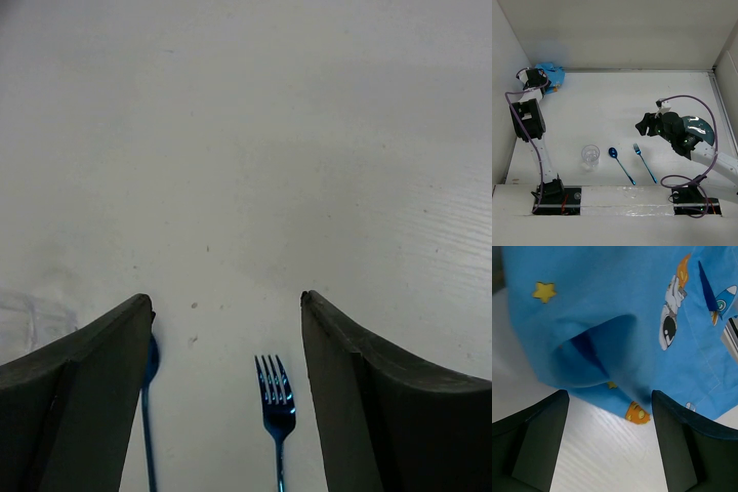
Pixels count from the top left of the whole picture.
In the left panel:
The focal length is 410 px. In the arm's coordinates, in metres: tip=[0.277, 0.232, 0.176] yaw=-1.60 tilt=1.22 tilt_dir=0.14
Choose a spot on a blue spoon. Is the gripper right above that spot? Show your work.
Blue spoon: pixel (147, 410)
Spot straight below the gripper: (322, 336)
Gap right in the image ~ -0.145 m
Gap up in the image ~ -0.051 m
Image right, in the arm's axes = (cos(yaw), sin(yaw)) = (cos(-1.60), sin(-1.60)) = (-0.029, -1.000)
Image up, in the arm's axes = (-sin(yaw), cos(yaw)) = (1.000, -0.029)
Move = gap right * image right + gap up * image up = -0.145 * (-0.029, -1.000) + (-0.051) * (1.000, -0.029) = (-0.047, 0.146) m
Goal = tip + move = (0.277, 0.232) + (-0.047, 0.146) = (0.230, 0.378) m
Length of the move = sqrt((-0.047)**2 + 0.146**2) = 0.153 m
Lined up (within 0.02 m)? 0.153 >= 0.02, so no
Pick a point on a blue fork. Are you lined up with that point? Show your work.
Blue fork: pixel (274, 406)
Spot straight below the gripper: (322, 336)
Gap right in the image ~ -0.037 m
Gap up in the image ~ -0.047 m
Image right, in the arm's axes = (cos(yaw), sin(yaw)) = (cos(-1.60), sin(-1.60)) = (-0.029, -1.000)
Image up, in the arm's axes = (-sin(yaw), cos(yaw)) = (1.000, -0.029)
Move = gap right * image right + gap up * image up = -0.037 * (-0.029, -1.000) + (-0.047) * (1.000, -0.029) = (-0.046, 0.038) m
Goal = tip + move = (0.277, 0.232) + (-0.046, 0.038) = (0.231, 0.270) m
Length of the move = sqrt((-0.046)**2 + 0.038**2) = 0.060 m
Lined up (within 0.02 m)? 0.060 >= 0.02, so no
